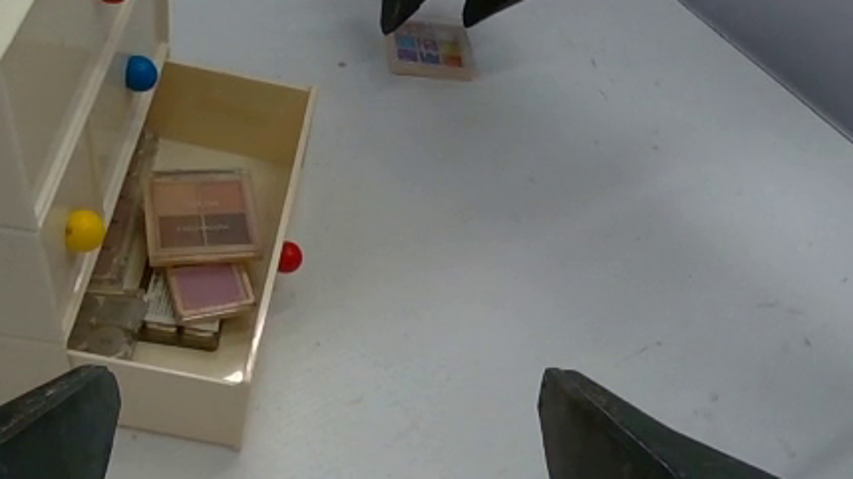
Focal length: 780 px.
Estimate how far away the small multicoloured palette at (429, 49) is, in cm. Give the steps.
True size ≈ 7.5 cm
Edge pixels: (385, 46), (471, 53)
Size in pixels = √((471 − 385)² + (53 − 46)²) = 86 px
Distance = focal length × true size ÷ size in pixels = 780 × 7.5 ÷ 86 = 68.0 cm
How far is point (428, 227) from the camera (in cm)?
54.7
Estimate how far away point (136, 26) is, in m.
0.412
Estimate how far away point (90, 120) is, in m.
0.351
